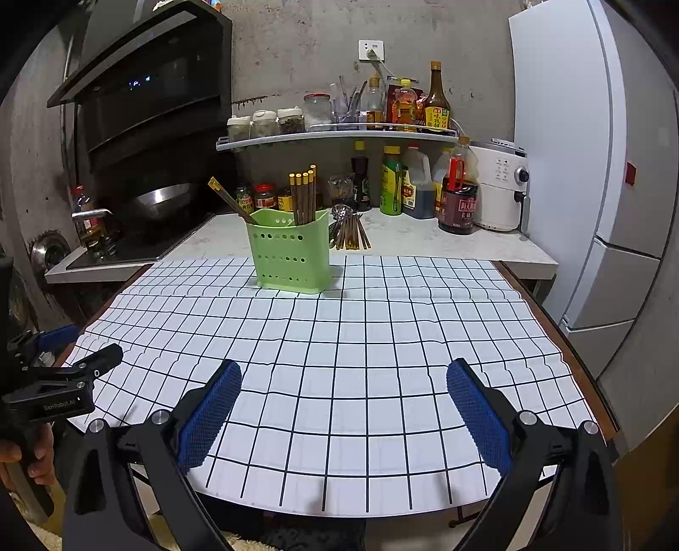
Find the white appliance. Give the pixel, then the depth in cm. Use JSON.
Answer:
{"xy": [503, 187], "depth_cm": 65.7}

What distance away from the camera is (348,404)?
0.912 ft

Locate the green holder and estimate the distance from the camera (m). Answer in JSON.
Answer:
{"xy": [293, 252], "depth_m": 0.436}

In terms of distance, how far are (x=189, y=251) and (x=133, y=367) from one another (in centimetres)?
46.3

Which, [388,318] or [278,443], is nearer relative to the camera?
[278,443]

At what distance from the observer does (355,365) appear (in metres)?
0.327

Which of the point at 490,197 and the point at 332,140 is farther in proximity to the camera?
the point at 332,140

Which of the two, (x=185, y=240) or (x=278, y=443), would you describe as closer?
(x=278, y=443)

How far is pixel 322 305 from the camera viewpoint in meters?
0.437

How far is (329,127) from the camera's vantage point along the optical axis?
705 millimetres

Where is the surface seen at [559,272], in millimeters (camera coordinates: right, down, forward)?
(656, -51, 590)

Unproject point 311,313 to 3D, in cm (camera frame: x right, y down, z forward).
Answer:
(-5.2, 3.9, 42.1)

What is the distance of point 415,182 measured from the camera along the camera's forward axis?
0.795 meters

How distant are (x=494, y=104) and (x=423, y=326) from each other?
0.924 meters

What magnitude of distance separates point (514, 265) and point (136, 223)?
1.206m

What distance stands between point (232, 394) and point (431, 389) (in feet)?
0.833

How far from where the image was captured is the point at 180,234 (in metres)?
0.772

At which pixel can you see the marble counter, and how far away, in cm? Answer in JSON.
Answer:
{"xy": [425, 246], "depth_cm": 64.8}

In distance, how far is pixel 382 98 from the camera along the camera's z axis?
0.684 meters

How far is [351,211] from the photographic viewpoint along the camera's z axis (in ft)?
2.741

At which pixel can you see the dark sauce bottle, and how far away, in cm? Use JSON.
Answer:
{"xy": [458, 204], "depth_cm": 67.0}
